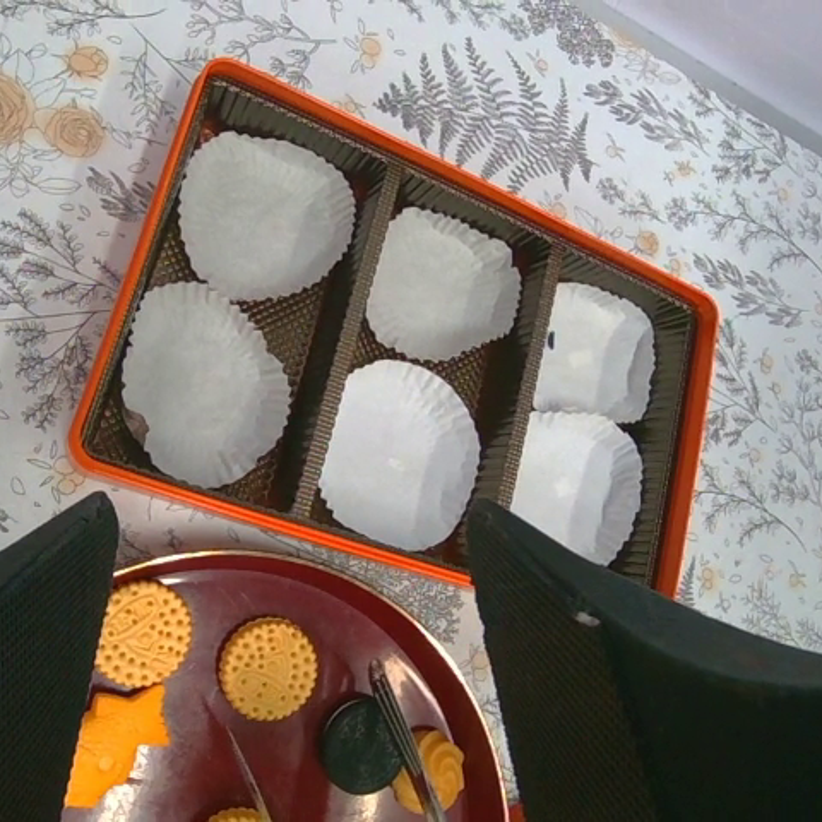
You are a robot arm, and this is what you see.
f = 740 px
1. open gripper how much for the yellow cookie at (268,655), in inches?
1.9 in
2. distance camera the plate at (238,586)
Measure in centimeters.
36.5 cm
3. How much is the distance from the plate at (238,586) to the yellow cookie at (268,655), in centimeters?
3.6 cm
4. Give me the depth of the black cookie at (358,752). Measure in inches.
14.3 in
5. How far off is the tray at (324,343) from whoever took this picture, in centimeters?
37.1 cm
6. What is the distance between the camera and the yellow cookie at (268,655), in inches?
14.0 in
